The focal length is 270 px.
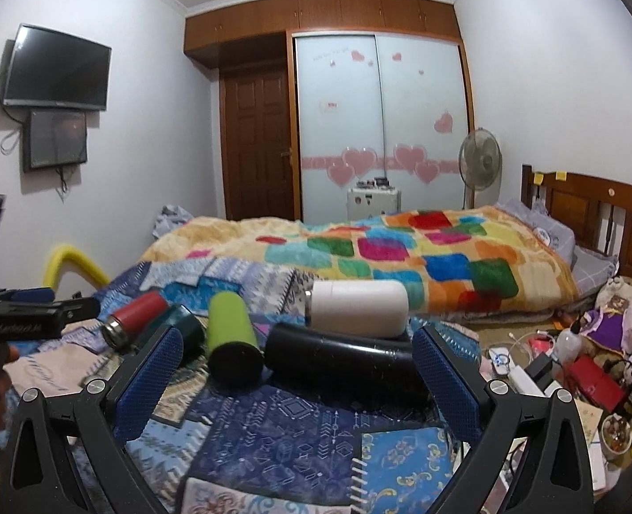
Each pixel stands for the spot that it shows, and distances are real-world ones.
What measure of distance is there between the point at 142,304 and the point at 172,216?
1.651 m

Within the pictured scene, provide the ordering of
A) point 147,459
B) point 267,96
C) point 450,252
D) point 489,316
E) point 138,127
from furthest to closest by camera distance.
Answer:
point 267,96, point 138,127, point 450,252, point 489,316, point 147,459

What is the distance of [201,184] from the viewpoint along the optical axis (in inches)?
100.01

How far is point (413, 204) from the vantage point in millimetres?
2162

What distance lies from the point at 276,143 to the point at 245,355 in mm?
2731

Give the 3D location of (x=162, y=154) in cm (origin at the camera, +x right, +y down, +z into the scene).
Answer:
(-120.9, -81.6, 183.1)

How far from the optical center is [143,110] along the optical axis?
149.3 cm

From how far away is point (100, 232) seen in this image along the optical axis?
123.1 centimetres

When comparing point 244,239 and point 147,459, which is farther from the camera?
point 244,239

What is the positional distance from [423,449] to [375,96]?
7.595 feet

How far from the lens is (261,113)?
2.578m

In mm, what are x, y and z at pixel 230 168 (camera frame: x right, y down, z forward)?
(-933, -972, 2803)

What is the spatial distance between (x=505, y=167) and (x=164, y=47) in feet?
9.293

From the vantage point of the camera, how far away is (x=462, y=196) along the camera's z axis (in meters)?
2.086

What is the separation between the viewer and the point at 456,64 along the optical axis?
1715 mm

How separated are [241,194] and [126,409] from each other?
3.015m

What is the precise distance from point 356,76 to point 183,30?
1741 mm

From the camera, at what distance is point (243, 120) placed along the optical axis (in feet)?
8.582

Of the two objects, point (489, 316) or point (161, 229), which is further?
point (161, 229)

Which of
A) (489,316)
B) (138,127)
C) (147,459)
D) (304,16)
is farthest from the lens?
(304,16)

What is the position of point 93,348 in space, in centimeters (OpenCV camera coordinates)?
(-35.7, 15.2, 31.6)

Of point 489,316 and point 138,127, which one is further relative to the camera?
point 138,127

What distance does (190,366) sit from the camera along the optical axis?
314 mm
